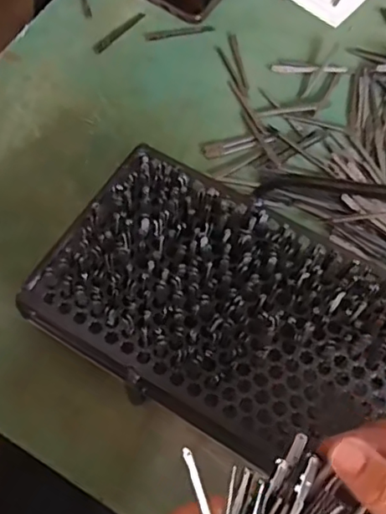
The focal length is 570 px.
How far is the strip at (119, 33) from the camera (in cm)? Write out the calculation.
Endpoints: (93, 52), (141, 12)
Real size: about 5.9 cm
Size in the image = sqrt((141 - 93)^2 + (52 - 12)^2) = 62 px
Distance from the camera = focal length * real size / size in the image = 570 * 5.9 / 62 = 54.2 cm
